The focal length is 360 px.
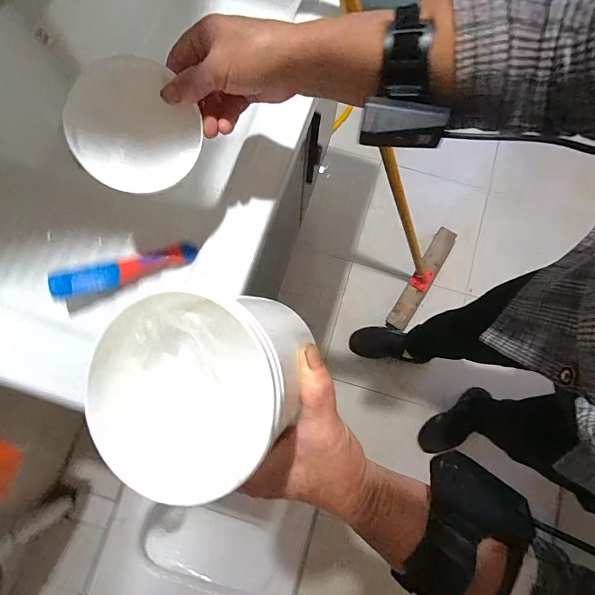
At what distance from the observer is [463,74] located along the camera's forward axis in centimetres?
26.9

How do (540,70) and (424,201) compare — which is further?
(424,201)

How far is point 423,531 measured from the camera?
0.248 meters

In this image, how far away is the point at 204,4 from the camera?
61.7cm

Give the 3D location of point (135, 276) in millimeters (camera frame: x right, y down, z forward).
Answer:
(-193, -25, 434)

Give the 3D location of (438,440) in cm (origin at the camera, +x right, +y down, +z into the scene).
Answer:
(42.0, 42.6, 108.5)

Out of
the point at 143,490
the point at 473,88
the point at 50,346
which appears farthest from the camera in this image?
the point at 50,346

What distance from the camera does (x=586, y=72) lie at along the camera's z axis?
228 millimetres

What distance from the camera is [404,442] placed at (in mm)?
1100

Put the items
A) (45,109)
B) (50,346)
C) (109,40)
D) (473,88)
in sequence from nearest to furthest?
(473,88) < (50,346) < (45,109) < (109,40)

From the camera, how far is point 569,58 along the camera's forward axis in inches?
9.34

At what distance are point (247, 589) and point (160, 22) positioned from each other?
1.442 m

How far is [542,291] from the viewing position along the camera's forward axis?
0.432 meters

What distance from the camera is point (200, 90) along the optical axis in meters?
0.322

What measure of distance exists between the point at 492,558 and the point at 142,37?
0.793 m

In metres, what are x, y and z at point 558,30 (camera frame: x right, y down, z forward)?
(0.171, -0.175, 0.238)

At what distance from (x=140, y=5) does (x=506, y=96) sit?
1.939 feet

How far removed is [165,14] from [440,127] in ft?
1.840

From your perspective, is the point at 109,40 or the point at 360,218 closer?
the point at 109,40

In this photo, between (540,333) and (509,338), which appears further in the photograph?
(509,338)

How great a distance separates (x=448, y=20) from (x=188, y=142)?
23.3 cm

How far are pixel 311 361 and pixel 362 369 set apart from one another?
930 millimetres

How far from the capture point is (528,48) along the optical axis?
0.820 feet
